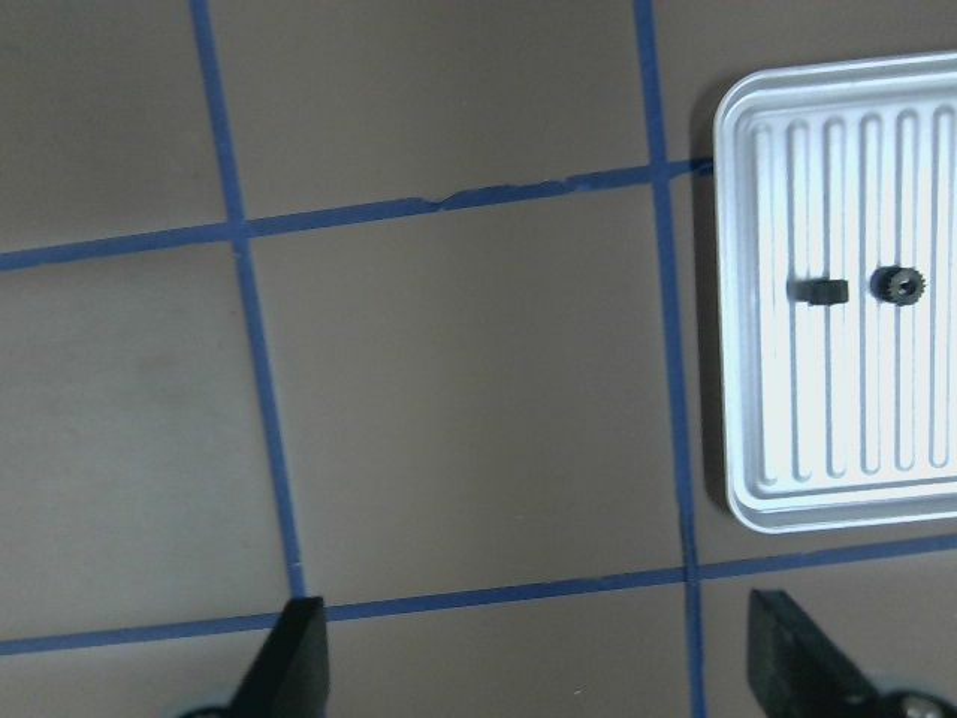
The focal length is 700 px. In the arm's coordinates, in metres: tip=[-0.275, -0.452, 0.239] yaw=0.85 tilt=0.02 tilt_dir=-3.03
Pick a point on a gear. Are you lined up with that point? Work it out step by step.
Gear: at (897, 281)
Where the gripper would land: (510, 415)
Offset right in the image: about 0.215 m
Offset up in the image: about 0.073 m
Image right, in the arm's axes = (cos(yaw), sin(yaw)) = (cos(0.85), sin(0.85)) = (0.660, 0.751)
Image up, in the arm's axes = (-sin(yaw), cos(yaw)) = (-0.751, 0.660)
Move = offset right * image right + offset up * image up = 0.215 * (0.660, 0.751) + 0.073 * (-0.751, 0.660) = (0.087, 0.210) m
Goal = tip + move = (-0.275, -0.452) + (0.087, 0.210) = (-0.188, -0.242) m
Distance to move = sqrt(0.087^2 + 0.210^2) = 0.227 m
Lined up (within 0.02 m)? 0.227 >= 0.02, so no
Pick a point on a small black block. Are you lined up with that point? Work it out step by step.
Small black block: at (820, 287)
Where the gripper would land: (510, 415)
Offset right in the image: about 0.172 m
Offset up in the image: about 0.070 m
Image right, in the arm's axes = (cos(yaw), sin(yaw)) = (cos(0.85), sin(0.85)) = (0.660, 0.751)
Image up, in the arm's axes = (-sin(yaw), cos(yaw)) = (-0.751, 0.660)
Move = offset right * image right + offset up * image up = 0.172 * (0.660, 0.751) + 0.070 * (-0.751, 0.660) = (0.061, 0.175) m
Goal = tip + move = (-0.275, -0.452) + (0.061, 0.175) = (-0.214, -0.277) m
Distance to move = sqrt(0.061^2 + 0.175^2) = 0.185 m
Lined up (within 0.02 m)? 0.185 >= 0.02, so no
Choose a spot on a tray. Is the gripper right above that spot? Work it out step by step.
Tray: at (776, 436)
Where the gripper would land: (510, 415)
Offset right in the image: about 0.157 m
Offset up in the image: about -0.015 m
Image right, in the arm's axes = (cos(yaw), sin(yaw)) = (cos(0.85), sin(0.85)) = (0.660, 0.751)
Image up, in the arm's axes = (-sin(yaw), cos(yaw)) = (-0.751, 0.660)
Move = offset right * image right + offset up * image up = 0.157 * (0.660, 0.751) + (-0.015) * (-0.751, 0.660) = (0.115, 0.108) m
Goal = tip + move = (-0.275, -0.452) + (0.115, 0.108) = (-0.160, -0.344) m
Distance to move = sqrt(0.115^2 + 0.108^2) = 0.158 m
Lined up (within 0.02 m)? 0.158 >= 0.02, so no
